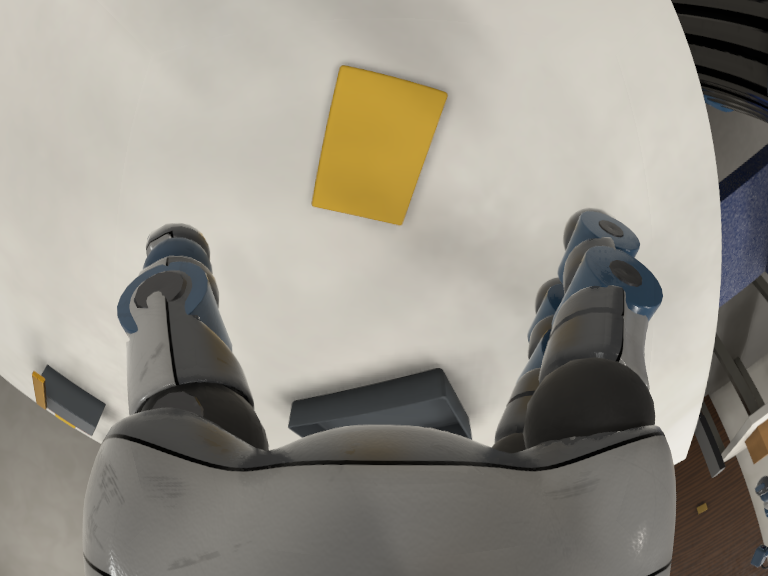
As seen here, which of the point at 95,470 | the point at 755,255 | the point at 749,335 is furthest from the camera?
the point at 749,335

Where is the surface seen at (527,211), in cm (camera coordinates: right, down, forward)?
(9.7, -5.2, 21.4)

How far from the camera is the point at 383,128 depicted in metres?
0.176

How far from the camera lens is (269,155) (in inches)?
7.42

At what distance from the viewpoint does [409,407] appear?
37.6 cm

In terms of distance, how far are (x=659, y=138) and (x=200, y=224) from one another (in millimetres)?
331

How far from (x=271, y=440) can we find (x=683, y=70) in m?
0.616

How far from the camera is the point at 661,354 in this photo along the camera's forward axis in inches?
13.28

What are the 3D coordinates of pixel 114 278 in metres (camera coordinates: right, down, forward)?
(-0.250, -0.009, 0.250)

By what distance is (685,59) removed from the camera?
0.127 meters

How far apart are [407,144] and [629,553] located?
0.195m

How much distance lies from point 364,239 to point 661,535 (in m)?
0.220

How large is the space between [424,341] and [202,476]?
27.4cm

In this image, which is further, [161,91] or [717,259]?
[717,259]

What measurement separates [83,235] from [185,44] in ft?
0.636

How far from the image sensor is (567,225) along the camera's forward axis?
10.3 centimetres

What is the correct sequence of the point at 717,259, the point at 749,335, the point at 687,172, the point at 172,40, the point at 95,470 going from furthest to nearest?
the point at 749,335 > the point at 717,259 > the point at 687,172 > the point at 172,40 > the point at 95,470

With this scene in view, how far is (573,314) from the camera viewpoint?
0.064 m

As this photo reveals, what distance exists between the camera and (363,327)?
11.37 inches

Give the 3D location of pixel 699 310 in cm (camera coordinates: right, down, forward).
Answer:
(37.3, 2.7, 28.5)

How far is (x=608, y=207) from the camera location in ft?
0.684

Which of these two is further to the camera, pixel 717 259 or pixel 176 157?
pixel 717 259

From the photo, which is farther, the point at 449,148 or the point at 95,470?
the point at 449,148
